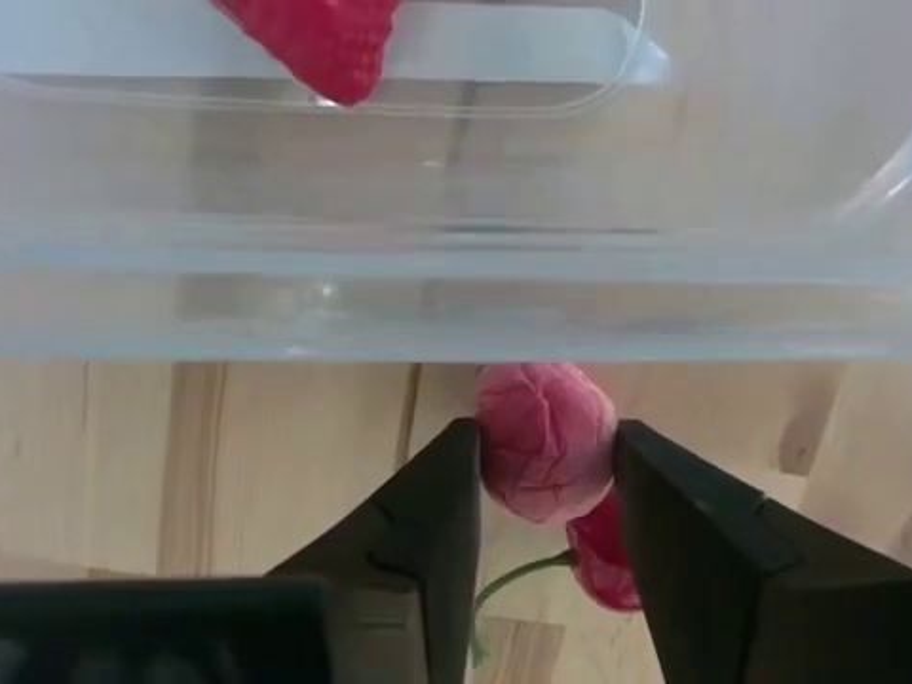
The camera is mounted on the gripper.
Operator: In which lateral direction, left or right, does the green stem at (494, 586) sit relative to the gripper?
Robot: It's left for the green stem at (494, 586).
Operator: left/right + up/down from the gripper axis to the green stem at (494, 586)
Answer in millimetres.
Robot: The gripper should go 12 mm to the left and 40 mm down.
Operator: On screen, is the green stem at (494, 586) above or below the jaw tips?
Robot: The green stem at (494, 586) appears below the jaw tips in the photo.
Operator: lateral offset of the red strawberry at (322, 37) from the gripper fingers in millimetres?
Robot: Just about 35 mm to the left.
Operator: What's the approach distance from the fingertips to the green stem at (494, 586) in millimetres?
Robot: About 9 mm.
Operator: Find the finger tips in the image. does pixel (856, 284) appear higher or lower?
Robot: In the image, pixel (856, 284) appears higher than the finger tips.
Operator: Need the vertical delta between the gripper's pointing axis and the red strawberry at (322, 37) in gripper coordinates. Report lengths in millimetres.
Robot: Move 65 mm up.
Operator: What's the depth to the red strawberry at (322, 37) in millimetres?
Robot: Its depth is about 84 mm.
